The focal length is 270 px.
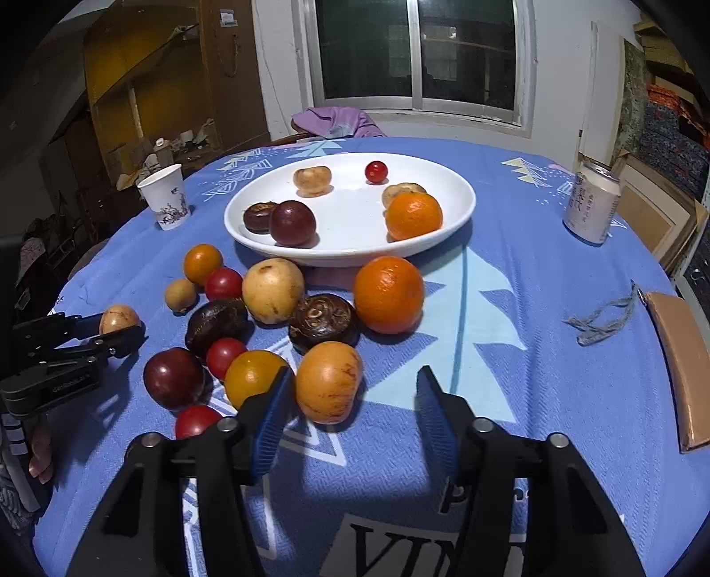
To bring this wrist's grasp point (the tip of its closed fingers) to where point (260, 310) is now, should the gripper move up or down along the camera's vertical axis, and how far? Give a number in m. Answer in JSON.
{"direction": "up", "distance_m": 0.032}

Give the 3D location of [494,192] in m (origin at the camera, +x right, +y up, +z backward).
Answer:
(0.190, 0.153, -0.322)

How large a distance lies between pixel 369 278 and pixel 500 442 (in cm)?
11.0

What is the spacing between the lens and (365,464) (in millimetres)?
116

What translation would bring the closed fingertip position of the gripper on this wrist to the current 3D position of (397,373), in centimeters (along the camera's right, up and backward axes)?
(2.2, -0.4, -2.3)

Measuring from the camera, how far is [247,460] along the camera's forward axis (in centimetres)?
6.3

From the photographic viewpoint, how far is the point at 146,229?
334 mm

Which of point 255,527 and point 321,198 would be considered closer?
point 255,527

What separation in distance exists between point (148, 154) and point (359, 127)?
156.2 centimetres

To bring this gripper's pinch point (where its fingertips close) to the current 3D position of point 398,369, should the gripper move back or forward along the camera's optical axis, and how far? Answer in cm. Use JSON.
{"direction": "forward", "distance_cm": 2.5}

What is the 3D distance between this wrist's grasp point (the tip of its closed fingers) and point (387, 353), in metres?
0.04

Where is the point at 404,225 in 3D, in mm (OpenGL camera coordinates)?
(36, 59, -201)

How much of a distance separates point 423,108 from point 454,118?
0.18 metres

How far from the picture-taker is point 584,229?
0.754ft

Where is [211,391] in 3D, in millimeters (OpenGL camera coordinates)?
(-92, -56, -149)

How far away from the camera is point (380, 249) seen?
175 millimetres

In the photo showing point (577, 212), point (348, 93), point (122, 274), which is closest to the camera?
point (577, 212)

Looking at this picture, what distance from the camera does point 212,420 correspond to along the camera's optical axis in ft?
0.37

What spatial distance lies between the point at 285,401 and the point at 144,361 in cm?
14.9

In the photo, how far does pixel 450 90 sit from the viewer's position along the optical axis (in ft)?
3.35

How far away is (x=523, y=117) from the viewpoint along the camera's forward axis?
3.130 ft

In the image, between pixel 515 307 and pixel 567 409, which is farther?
pixel 515 307

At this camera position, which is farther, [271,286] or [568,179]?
[568,179]

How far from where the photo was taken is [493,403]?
0.13 meters

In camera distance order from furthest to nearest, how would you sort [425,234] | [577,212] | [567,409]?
[577,212], [425,234], [567,409]

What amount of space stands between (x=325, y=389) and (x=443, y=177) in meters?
0.28

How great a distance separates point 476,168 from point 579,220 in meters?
0.21
